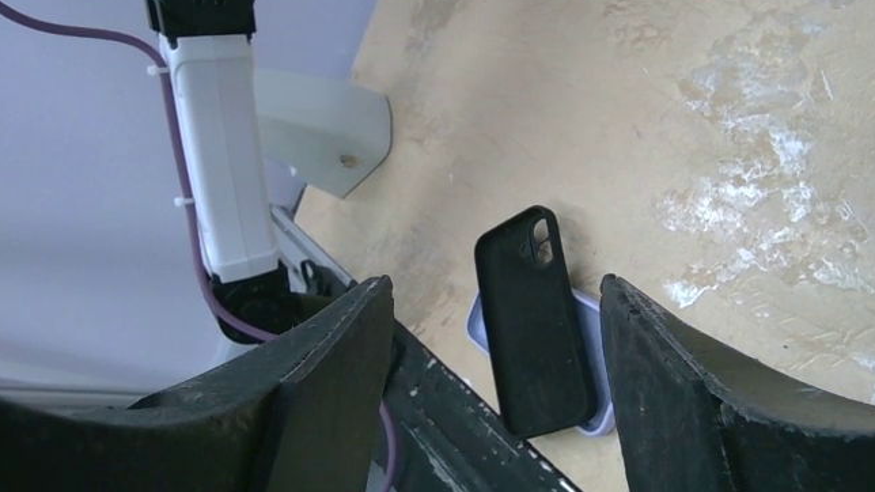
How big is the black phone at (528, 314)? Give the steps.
Real size ≈ 15.2 cm
Endpoints: (507, 221), (554, 430)
Size in pixels = sqrt((554 - 507)^2 + (430 - 221)^2) = 214 px
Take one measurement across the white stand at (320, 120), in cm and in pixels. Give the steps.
Real size ≈ 11.3 cm
Endpoints: (310, 184), (327, 81)
Size in pixels = sqrt((327 - 310)^2 + (184 - 81)^2) = 104 px
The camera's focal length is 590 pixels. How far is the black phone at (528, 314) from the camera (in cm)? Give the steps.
Depth = focal length * real size / size in pixels = 590 * 15.2 / 214 = 41.9 cm
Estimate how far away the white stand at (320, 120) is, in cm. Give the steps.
Depth = focal length * real size / size in pixels = 590 * 11.3 / 104 = 64.1 cm
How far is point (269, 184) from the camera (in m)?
0.81
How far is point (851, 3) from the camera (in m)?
0.32
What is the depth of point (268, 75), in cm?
58.2
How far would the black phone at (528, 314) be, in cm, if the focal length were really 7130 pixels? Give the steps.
Depth = focal length * real size / size in pixels = 7130 * 15.2 / 214 = 506.4 cm
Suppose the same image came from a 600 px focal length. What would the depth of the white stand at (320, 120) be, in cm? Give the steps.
Depth = focal length * real size / size in pixels = 600 * 11.3 / 104 = 65.2 cm
